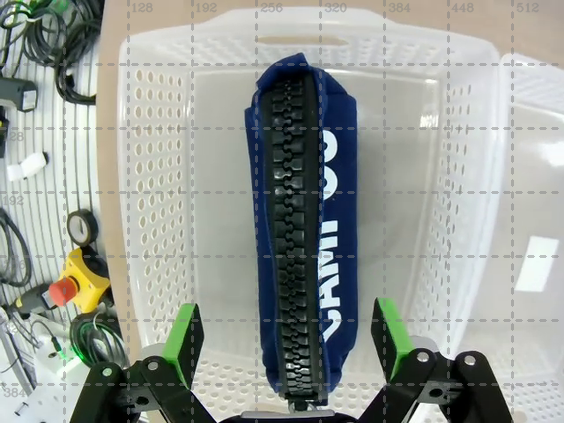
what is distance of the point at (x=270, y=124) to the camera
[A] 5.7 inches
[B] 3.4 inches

[A] 5.7 inches

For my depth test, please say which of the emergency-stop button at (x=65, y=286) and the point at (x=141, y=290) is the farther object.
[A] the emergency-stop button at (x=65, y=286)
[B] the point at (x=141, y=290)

[A] the emergency-stop button at (x=65, y=286)

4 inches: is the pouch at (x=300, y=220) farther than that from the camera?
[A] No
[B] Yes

[B] Yes

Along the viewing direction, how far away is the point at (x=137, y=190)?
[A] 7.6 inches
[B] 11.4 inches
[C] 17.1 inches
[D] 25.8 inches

[A] 7.6 inches

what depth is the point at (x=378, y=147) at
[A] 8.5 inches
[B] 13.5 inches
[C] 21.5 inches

[A] 8.5 inches

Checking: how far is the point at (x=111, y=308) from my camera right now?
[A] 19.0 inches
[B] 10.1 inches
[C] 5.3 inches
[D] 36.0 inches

[A] 19.0 inches

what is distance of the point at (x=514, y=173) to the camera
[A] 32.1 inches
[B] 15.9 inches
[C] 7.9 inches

[C] 7.9 inches

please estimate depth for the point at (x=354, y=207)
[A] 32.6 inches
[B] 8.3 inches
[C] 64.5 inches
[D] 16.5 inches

[B] 8.3 inches

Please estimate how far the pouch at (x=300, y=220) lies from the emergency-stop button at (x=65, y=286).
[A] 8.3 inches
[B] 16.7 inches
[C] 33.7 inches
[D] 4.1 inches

[B] 16.7 inches

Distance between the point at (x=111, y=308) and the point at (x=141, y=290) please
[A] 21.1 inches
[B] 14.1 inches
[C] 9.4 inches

[B] 14.1 inches

